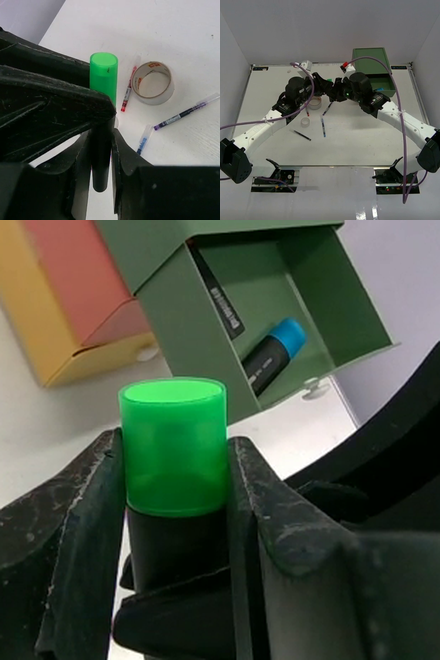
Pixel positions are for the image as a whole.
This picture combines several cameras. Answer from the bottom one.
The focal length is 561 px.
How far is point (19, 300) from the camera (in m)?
0.45
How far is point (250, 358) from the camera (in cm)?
40.9
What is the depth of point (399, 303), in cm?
72.1
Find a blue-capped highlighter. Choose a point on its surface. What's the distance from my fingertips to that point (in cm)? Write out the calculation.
Where the fingertips would meet: pixel (176, 447), depth ≈ 14.9 cm
Blue-capped highlighter: pixel (275, 343), depth ≈ 42.1 cm
Ahead = object depth - fingertip depth = 42.1 - 14.9 = 27.2 cm
Right of the fingertips ≈ 6.4 cm
Down from the fingertips ≈ -4.8 cm
Distance = sqrt(ahead^2 + right^2 + down^2) = sqrt(27.2^2 + 6.4^2 + (-4.8)^2) = 28.4 cm
